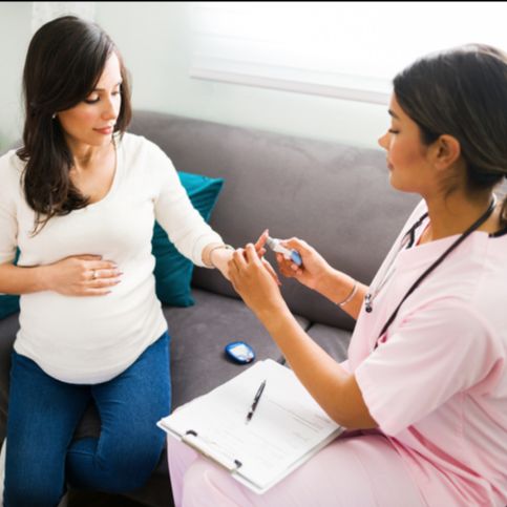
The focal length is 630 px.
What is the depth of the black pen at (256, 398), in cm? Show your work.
Edges: (265, 380), (247, 421)
Physical size across the line of sight ≈ 9.0 cm
Size in the image = √((265 - 247)² + (421 - 380)²) = 45 px
Depth = focal length · physical size / size in the image = 630 · 9.0 / 45 = 126.0 cm
